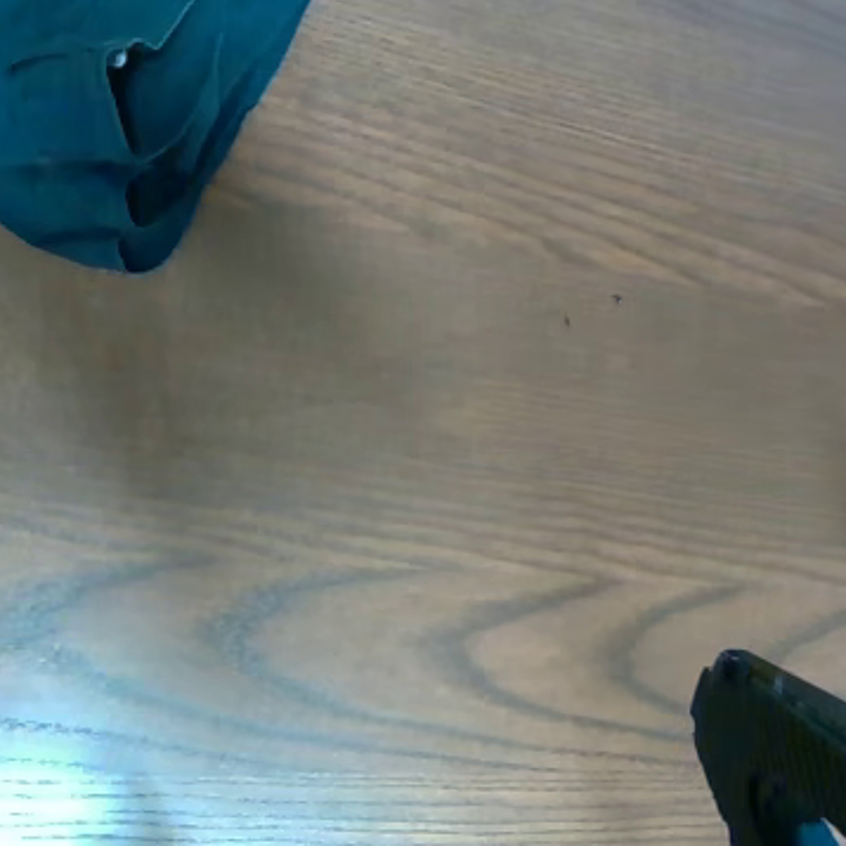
1. What's the along-axis gap between the gripper tips and the navy cloth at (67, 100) (m)? Answer in a sentence.
The navy cloth lies ahead of the gripper tips, along the gripper axis, by 0.250 m.
2. Side offset from my fingertips to the navy cloth (m)? Answer in a sentence.
Centering the tool tip on the navy cloth calls for a sideways translation of 0.105 m left.
